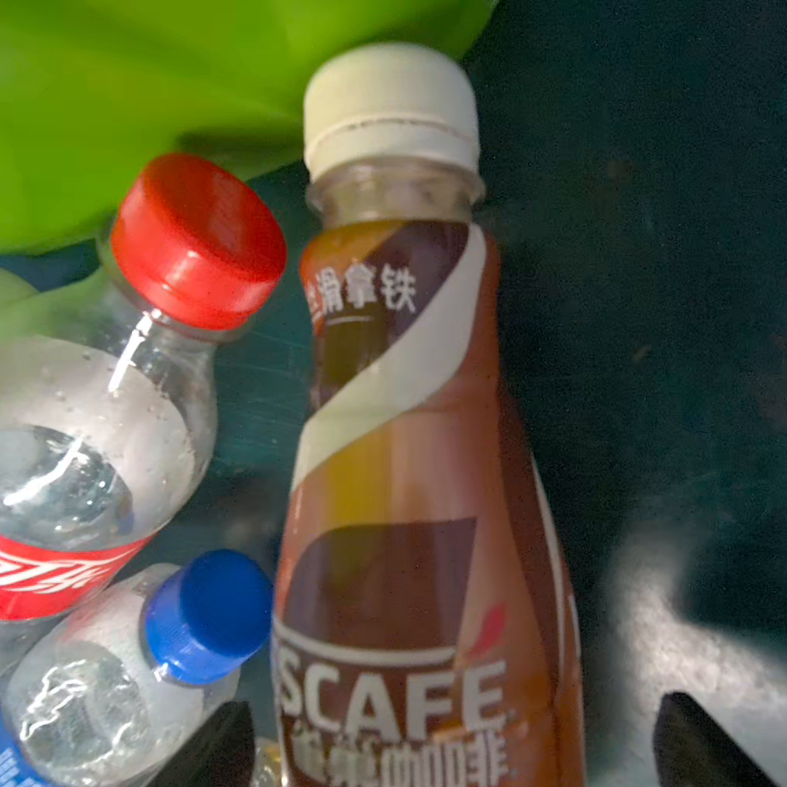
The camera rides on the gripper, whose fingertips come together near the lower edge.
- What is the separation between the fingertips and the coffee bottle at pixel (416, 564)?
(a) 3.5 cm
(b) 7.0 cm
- (a) 3.5 cm
